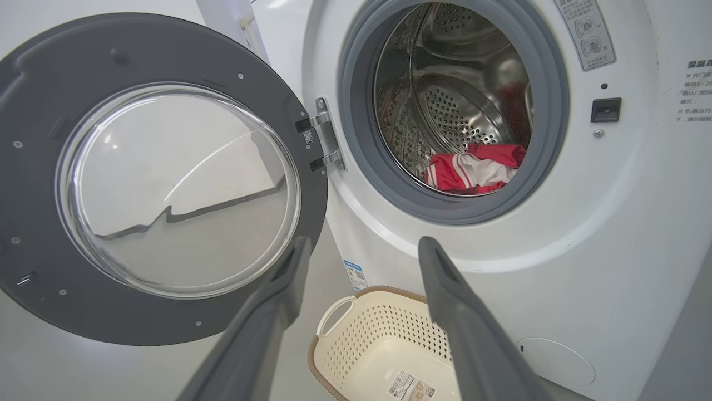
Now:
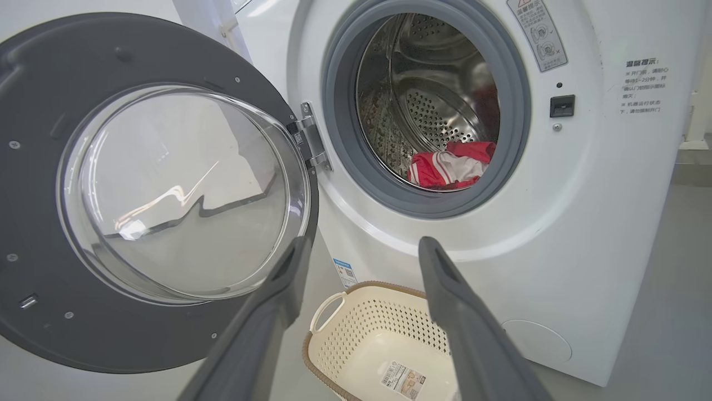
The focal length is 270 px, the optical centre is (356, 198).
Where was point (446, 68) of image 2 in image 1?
[470, 64]
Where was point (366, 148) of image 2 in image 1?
[382, 148]
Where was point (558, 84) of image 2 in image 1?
[603, 85]
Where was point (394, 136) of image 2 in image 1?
[412, 135]
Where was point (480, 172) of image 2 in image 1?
[505, 178]
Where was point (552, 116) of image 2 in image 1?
[593, 120]
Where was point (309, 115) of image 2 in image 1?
[324, 110]
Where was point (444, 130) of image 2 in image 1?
[464, 130]
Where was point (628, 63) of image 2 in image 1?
[691, 64]
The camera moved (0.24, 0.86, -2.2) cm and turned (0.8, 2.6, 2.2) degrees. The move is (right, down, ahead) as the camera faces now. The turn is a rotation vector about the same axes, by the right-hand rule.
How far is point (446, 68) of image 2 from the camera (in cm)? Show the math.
Same point in image 1: (470, 64)
Lens distortion: small
Corrected for the turn = (470, 64) rotated by (-0.8, -2.6, -2.2) degrees = (450, 67)
Parallax in x = 450 - 446 = 4 px, too small to triangulate
Depth: about 57.5 cm
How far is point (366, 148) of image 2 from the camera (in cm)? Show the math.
Same point in image 1: (382, 148)
Lens distortion: small
Corrected for the turn = (382, 148) rotated by (-0.8, -2.6, -2.2) degrees = (368, 151)
Parallax in y = 151 - 148 = 3 px, too small to triangulate
Depth: about 51.7 cm
